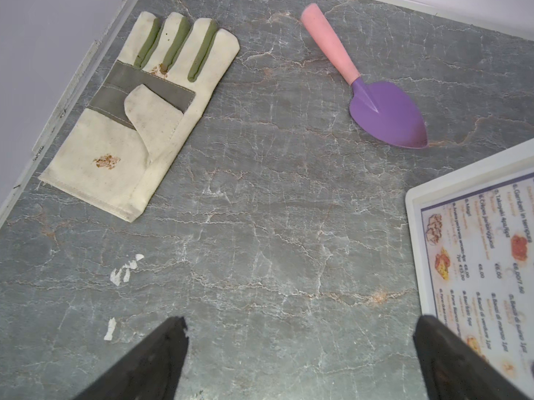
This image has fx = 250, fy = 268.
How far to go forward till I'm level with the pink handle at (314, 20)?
29.3 centimetres.
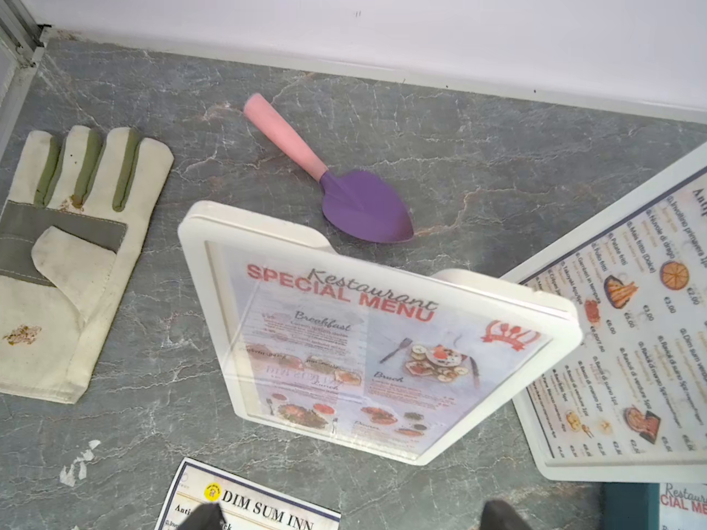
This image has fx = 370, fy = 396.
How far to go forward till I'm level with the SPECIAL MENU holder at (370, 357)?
10.4 centimetres.
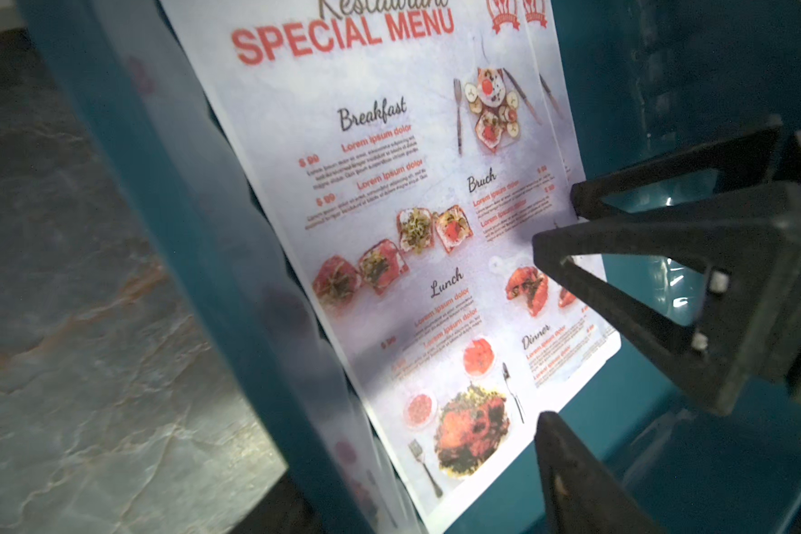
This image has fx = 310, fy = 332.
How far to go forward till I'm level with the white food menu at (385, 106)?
6.7 centimetres.
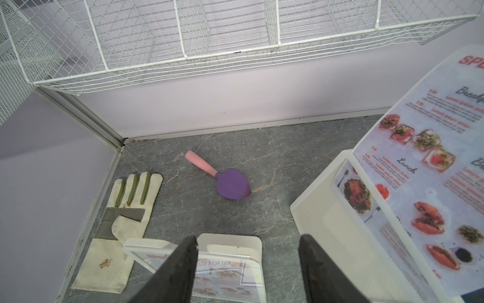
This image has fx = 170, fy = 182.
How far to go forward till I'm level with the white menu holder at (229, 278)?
6.5 centimetres.
